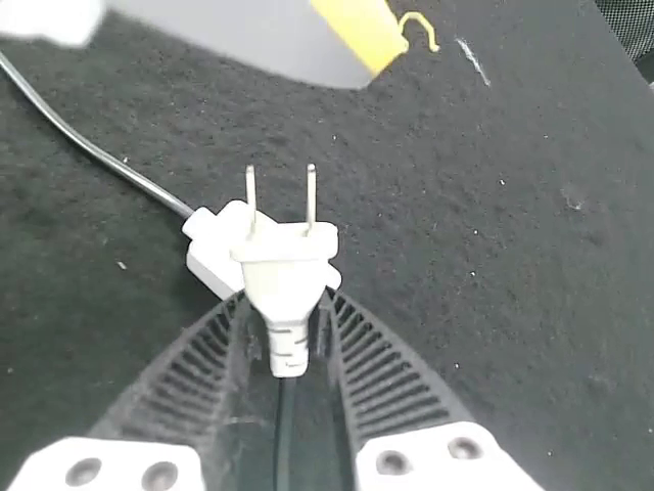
the white outlet socket @ 209,259 further than 70 mm from cam
Answer yes or no. yes
is the white two-prong plug @ 283,257 closer than 250 mm to the camera
Answer yes or no. yes
Is the surface at 84,237 nearer to the camera than the surface at 519,99, or the other way round? the surface at 84,237
Which one is less deep in the scene, the surface at 513,445 or the surface at 27,263? the surface at 27,263
Work out how far the surface at 259,394 is from the camera's viewpoint. [millimetres] approx. 162 mm
What is the distance between the camera and the surface at 349,251 in millimetres? approx. 199 mm
